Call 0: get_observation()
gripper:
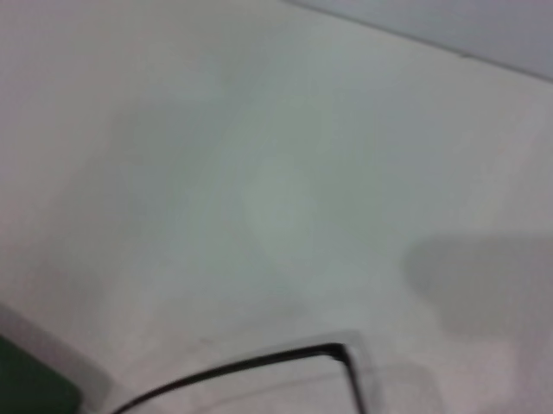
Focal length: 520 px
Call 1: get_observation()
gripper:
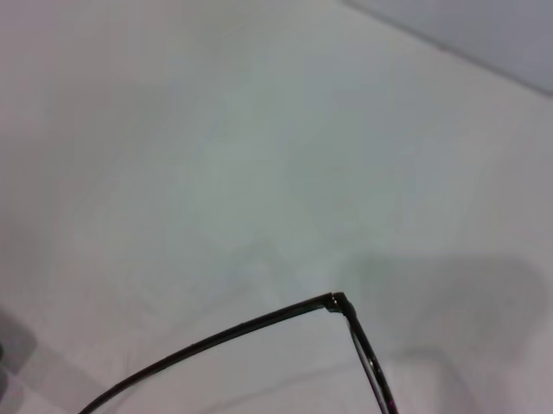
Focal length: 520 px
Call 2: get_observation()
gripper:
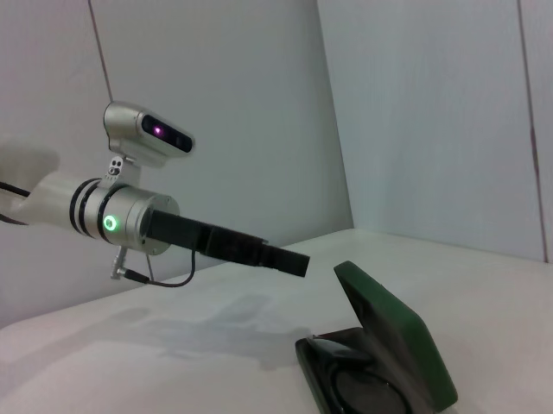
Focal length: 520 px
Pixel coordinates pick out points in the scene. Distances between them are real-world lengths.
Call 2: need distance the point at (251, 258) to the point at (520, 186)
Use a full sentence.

A straight line from the point at (251, 258) to the point at (520, 186) would be 15.0 inches long.

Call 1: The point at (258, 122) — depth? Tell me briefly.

The point at (258, 122) is at a depth of 13.1 inches.

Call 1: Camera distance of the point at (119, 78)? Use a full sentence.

The picture puts the point at (119, 78) at a depth of 13.8 inches.

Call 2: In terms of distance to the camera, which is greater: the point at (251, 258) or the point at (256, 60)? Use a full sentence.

From the camera's viewpoint, the farther of the point at (251, 258) and the point at (256, 60) is the point at (256, 60).

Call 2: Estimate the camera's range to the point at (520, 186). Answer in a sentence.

The distance from the camera to the point at (520, 186) comes out to 24.2 inches.

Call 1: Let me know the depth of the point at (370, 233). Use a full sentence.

The estimated depth of the point at (370, 233) from the camera is 11.7 inches.

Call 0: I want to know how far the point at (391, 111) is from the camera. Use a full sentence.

The range from the camera to the point at (391, 111) is 13.7 inches.

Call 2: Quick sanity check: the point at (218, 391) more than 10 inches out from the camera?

yep

